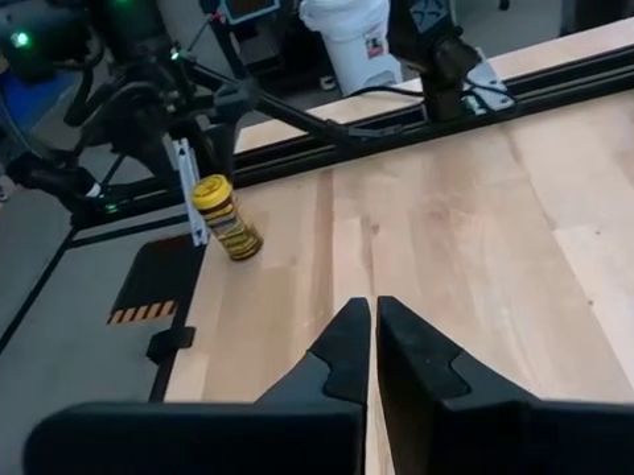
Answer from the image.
Is pixel 501,313 nearer the camera than pixel 120,445, or is it the reverse?
Pixel 120,445.

Tell me which of pixel 513,343 and pixel 182,302 is more distant from the lens.
Pixel 182,302.

How far away does pixel 625,50 sit from the point where this was shot?
Approx. 56.1cm.

Give me the range from the camera to pixel 182,176.
Approx. 60.7cm.

What's the distance to pixel 132,203 from the camera position?
Approx. 72.3cm.

